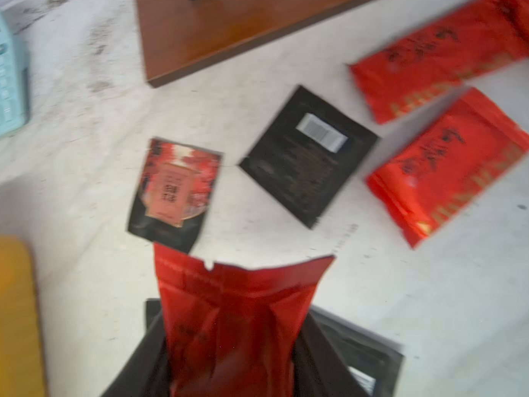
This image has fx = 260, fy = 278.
length the red sachet at pixel column 462, row 153 please
Options: 6 centimetres | 10 centimetres
10 centimetres
how wide the red tea bag at pixel column 470, row 42 is?
Options: 30 centimetres | 16 centimetres | 9 centimetres | 5 centimetres
5 centimetres
What's nearer the camera in this picture, the yellow storage box at pixel column 3, row 356 or the red sachet at pixel column 462, row 153?
Options: the yellow storage box | the red sachet
the red sachet
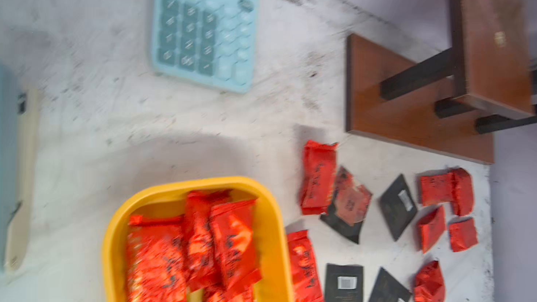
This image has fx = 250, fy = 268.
What's nearer the camera in this picture, the red tea bag at pixel column 231, row 216 or the red sachet at pixel column 304, row 270?
Options: the red tea bag | the red sachet
the red tea bag
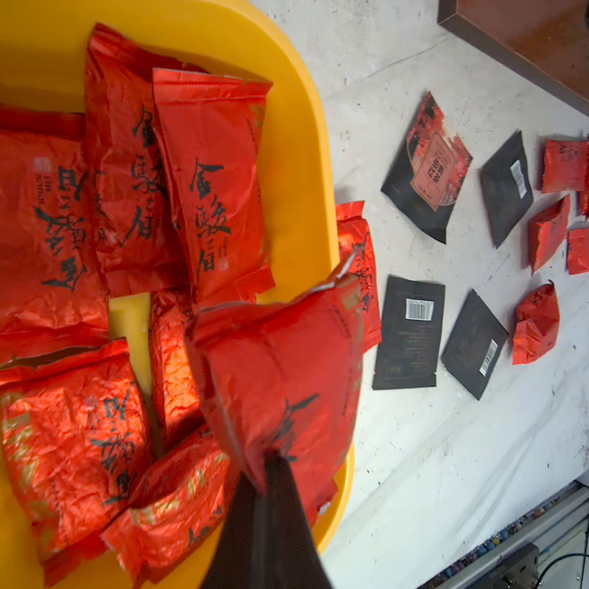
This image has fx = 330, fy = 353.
What's nearer the camera in this picture, the red sachet at pixel column 4, row 176 or the red tea bag at pixel column 76, row 430?
Options: the red tea bag | the red sachet
the red sachet
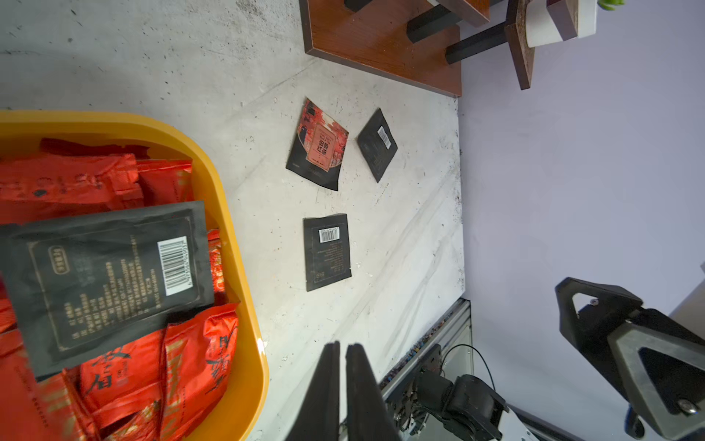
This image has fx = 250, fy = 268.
What's nearer the camera in this picture, the shallow yellow plastic box at pixel column 231, row 415 or the barcode label at pixel column 174, row 247?
Options: the shallow yellow plastic box | the barcode label
the barcode label
